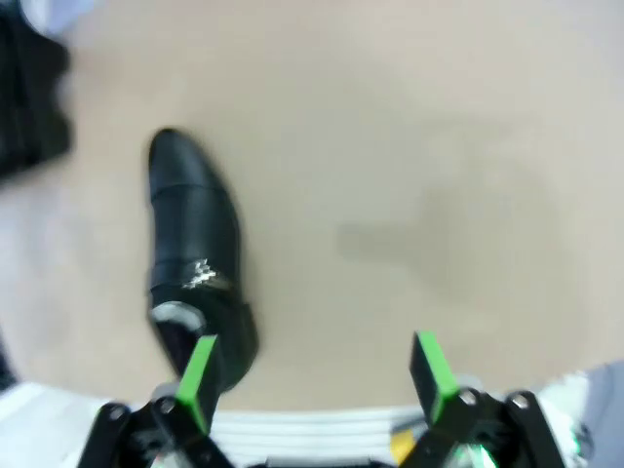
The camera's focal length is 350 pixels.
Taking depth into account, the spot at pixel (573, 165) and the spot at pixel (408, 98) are 180 mm apart.
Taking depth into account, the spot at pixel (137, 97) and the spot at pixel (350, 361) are 389 mm apart.
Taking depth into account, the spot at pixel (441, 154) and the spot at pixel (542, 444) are 282 mm apart.
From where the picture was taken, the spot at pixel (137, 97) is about 363 mm away.
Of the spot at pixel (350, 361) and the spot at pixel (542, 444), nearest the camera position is the spot at pixel (542, 444).
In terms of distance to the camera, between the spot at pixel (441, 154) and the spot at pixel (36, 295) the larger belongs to the spot at pixel (36, 295).
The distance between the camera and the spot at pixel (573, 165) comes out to 276 mm.
